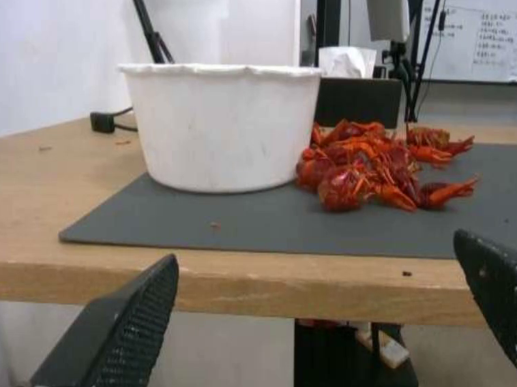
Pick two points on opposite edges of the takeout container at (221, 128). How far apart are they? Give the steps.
True span ≈ 18.1 cm
Edge pixels: (137, 126), (310, 131)
Span in the image = √((310 − 137)² + (131 − 126)²) = 173 px
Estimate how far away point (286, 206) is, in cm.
30.9
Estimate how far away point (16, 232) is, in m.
0.266
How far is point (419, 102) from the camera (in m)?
2.700
